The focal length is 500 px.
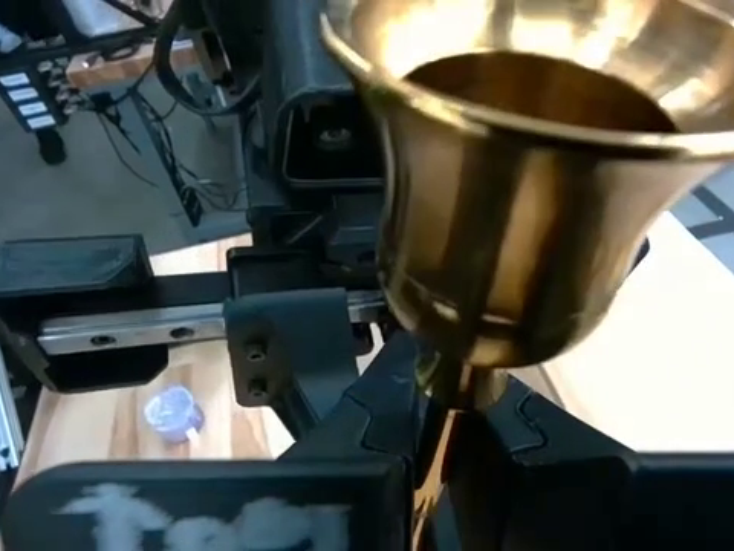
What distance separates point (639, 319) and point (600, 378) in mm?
72

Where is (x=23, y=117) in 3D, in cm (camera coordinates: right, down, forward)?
(-98.7, -45.6, 145.7)

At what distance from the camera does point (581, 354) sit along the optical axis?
1.275 ft

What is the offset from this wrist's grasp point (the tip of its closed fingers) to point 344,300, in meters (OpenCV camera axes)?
(-0.020, -0.012, 0.019)

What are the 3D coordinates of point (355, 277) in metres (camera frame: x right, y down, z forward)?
(-0.003, 0.001, 0.147)

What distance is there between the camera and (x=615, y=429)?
344 mm

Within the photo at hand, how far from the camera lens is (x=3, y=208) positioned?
7.655ft

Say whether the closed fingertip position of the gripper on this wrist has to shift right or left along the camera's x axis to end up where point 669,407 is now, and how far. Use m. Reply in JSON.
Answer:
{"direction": "right", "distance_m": 0.204}

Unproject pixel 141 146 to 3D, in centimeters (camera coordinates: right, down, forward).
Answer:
(-69.7, -40.0, 156.1)

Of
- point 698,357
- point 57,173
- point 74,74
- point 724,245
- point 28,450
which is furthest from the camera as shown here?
point 57,173

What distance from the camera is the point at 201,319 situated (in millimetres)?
142

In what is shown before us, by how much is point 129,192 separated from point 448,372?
98.74 inches

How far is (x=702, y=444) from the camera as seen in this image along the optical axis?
1.081 ft

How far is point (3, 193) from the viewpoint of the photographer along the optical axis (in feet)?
7.97

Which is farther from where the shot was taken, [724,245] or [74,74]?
[724,245]

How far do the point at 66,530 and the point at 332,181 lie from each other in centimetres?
11.2

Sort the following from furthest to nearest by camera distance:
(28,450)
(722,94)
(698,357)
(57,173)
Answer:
(57,173)
(28,450)
(698,357)
(722,94)

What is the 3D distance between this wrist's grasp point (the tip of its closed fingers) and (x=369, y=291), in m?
0.05

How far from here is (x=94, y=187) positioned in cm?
236.1

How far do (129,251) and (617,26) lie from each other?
0.12 meters

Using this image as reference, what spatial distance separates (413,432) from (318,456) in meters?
0.01

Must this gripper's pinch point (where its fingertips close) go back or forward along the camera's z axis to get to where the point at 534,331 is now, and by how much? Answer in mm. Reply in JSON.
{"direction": "back", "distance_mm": 51}

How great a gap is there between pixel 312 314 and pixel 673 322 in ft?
1.25

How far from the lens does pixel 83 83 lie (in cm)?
135.1

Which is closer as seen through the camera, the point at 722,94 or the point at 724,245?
the point at 722,94

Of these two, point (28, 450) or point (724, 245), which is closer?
point (28, 450)

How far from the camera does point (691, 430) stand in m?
0.34
